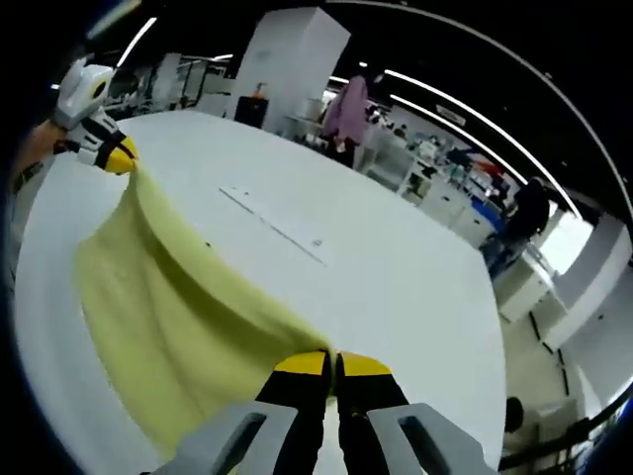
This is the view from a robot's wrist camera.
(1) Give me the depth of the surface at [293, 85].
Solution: Estimated at 2.15 m.
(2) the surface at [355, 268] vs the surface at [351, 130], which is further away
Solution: The surface at [351, 130] lies farther out.
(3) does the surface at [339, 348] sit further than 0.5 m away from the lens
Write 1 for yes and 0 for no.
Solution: 0
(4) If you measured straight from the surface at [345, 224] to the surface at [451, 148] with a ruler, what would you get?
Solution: 6.14 m
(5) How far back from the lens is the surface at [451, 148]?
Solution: I'd say 4.62 m.
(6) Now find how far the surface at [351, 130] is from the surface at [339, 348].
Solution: I get 1.74 m.
